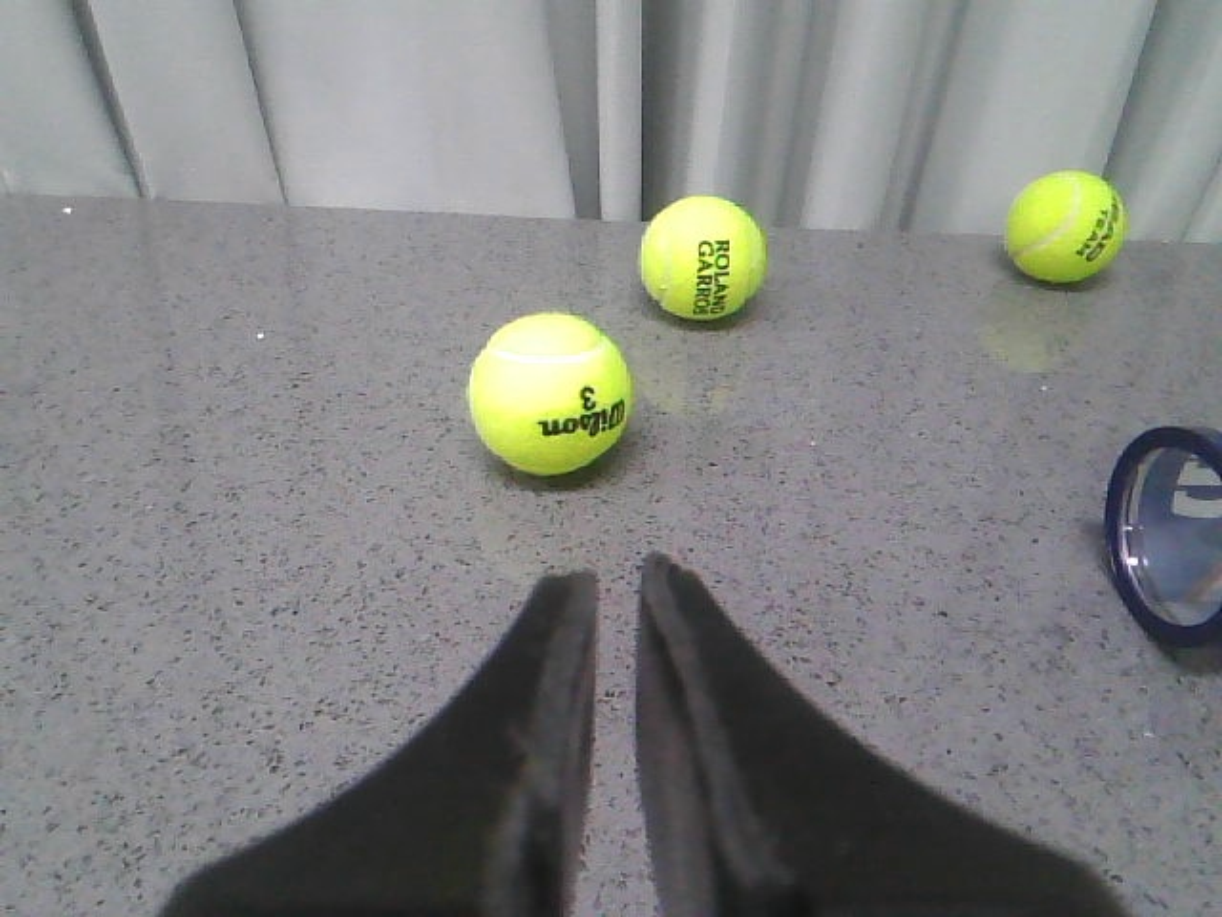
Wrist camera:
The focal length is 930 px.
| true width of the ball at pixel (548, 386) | 6.6 centimetres |
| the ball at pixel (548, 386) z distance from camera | 36.2 centimetres |
